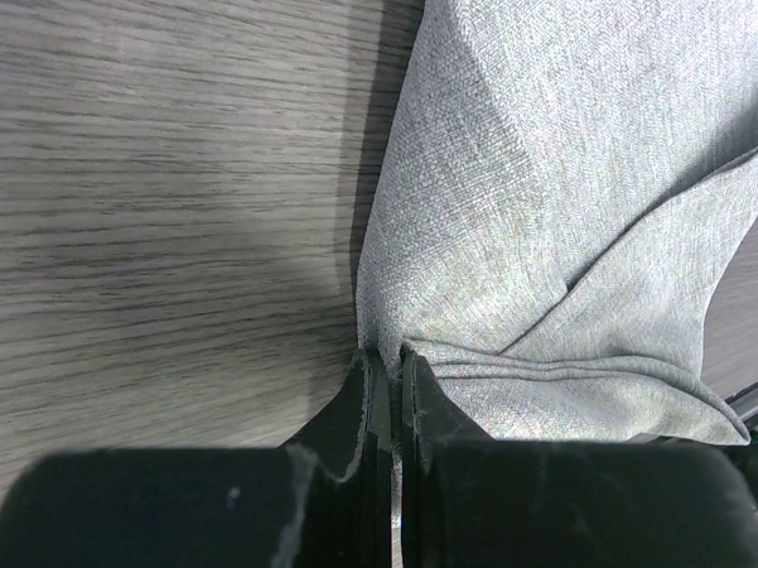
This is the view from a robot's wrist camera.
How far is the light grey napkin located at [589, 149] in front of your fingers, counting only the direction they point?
2.8 inches
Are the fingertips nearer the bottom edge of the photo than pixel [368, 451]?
no
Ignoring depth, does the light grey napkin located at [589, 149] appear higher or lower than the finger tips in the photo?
higher
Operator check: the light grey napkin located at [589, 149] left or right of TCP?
right
